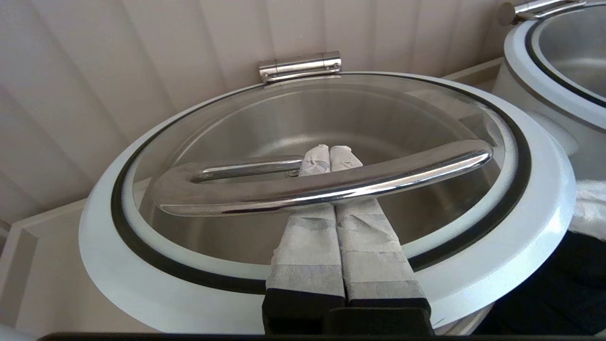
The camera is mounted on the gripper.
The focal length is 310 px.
[request] Seen from the camera, which is farther off, pixel (288, 20) or pixel (482, 29)?
[reply] Pixel (482, 29), it's more distant.
[request] Report the depth value at pixel (465, 59). (Unit: inches)
[reply] The depth is 22.0 inches.
[request] How far away from the viewer does pixel (549, 32) sit (inches)?
[reply] About 15.4 inches.
[request] What's the 3D distance pixel (288, 20) to pixel (86, 142) (inches)?
[reply] 12.6 inches
